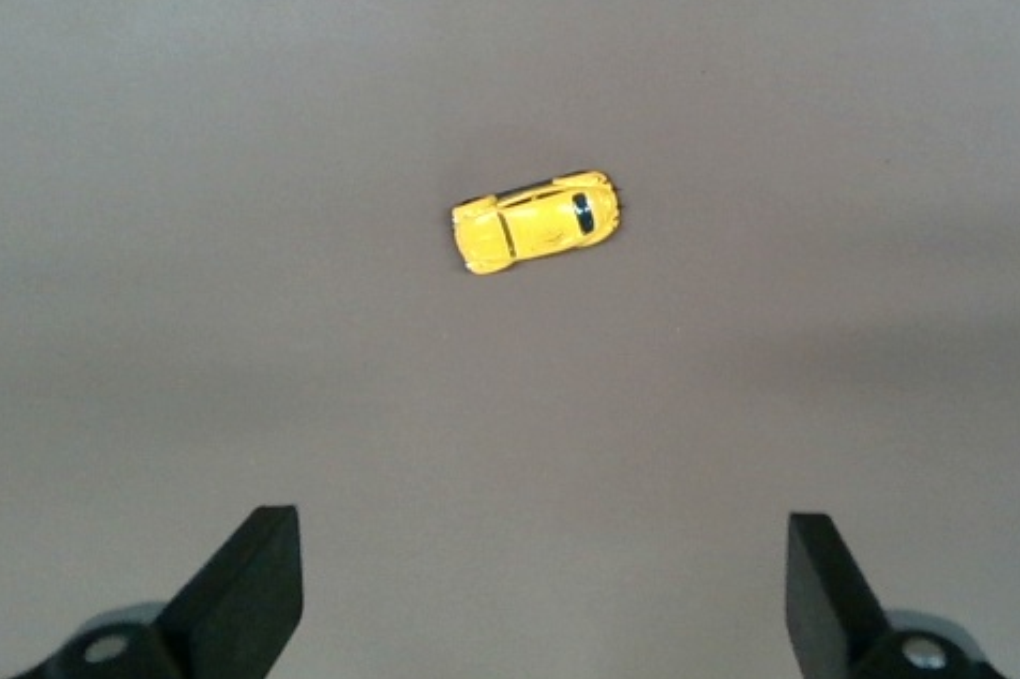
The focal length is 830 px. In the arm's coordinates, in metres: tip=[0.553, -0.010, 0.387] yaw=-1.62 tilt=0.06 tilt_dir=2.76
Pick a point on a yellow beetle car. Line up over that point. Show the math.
Yellow beetle car: pixel (568, 213)
Going straight down, the gripper lands at: (593, 225)
Error right in the image ≈ -0.014 m
Error up in the image ≈ 0.009 m
Image right, in the arm's axes = (cos(yaw), sin(yaw)) = (cos(-1.62), sin(-1.62)) = (-0.049, -0.999)
Image up, in the arm's axes = (-sin(yaw), cos(yaw)) = (0.999, -0.049)
Move = error right × image right + error up × image up = -0.014 × (-0.049, -0.999) + 0.009 × (0.999, -0.049) = (0.010, 0.014) m
Target = tip + move = (0.553, -0.010) + (0.010, 0.014) = (0.563, 0.004) m
Distance to move = √(0.010² + 0.014²) = 0.017 m
Lined up to begin with (within 0.02 m)? 0.017 < 0.02, so yes
